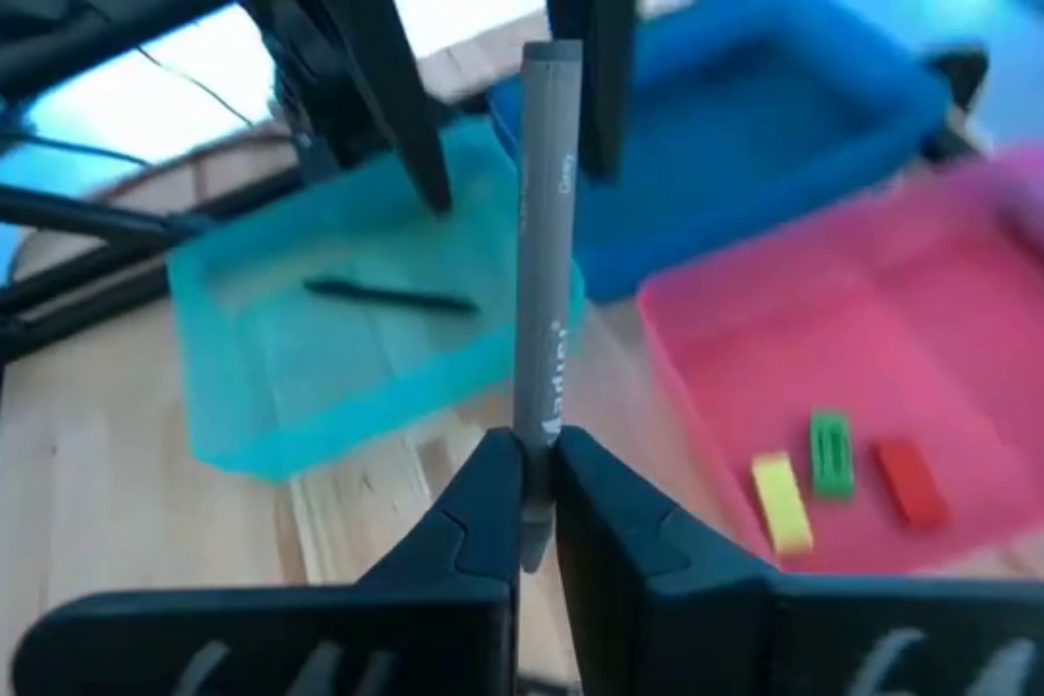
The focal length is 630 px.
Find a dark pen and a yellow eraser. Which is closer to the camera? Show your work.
Dark pen: at (393, 292), depth ~ 47.6 cm
Yellow eraser: at (780, 497), depth ~ 34.4 cm
Compare the depths: 34.4 < 47.6
Closer: yellow eraser
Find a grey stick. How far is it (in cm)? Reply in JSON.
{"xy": [542, 252], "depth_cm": 9.0}
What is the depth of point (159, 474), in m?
0.44
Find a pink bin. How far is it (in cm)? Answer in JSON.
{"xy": [934, 348], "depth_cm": 37.5}
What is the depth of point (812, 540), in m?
0.34
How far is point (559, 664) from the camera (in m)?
0.33
